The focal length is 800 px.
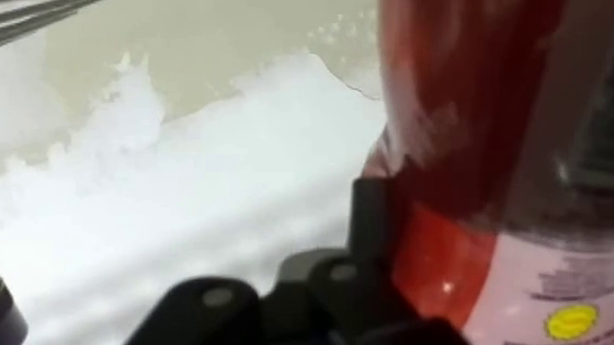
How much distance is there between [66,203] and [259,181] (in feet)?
0.40

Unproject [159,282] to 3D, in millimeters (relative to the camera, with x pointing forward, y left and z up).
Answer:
(524, 91, -68)

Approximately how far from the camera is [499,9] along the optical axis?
0.09 meters

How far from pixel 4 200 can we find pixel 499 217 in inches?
17.84

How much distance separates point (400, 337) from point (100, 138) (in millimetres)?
424

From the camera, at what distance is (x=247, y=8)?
46.2cm

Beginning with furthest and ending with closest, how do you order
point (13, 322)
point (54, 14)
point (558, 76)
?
point (54, 14), point (13, 322), point (558, 76)

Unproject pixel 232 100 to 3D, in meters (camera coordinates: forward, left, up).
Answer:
(0.481, 0.043, 0.043)

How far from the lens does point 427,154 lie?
0.12 m

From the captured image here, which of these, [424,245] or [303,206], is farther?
[303,206]

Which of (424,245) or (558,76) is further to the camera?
(424,245)

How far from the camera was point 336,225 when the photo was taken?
496mm

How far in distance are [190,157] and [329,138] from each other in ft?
0.28

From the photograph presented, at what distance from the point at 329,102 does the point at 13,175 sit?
0.658 ft

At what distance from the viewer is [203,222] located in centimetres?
50.8

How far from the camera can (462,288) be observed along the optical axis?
0.461 ft

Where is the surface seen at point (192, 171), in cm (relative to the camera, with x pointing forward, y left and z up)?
(49.8, 6.8, 0.1)

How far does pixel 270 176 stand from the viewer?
493 mm

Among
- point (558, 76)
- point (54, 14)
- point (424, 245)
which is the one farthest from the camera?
point (54, 14)

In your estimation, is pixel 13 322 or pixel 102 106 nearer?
pixel 13 322

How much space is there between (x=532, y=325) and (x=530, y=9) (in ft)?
0.24

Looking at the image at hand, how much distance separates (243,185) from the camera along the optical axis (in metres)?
0.50

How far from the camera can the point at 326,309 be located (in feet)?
0.38
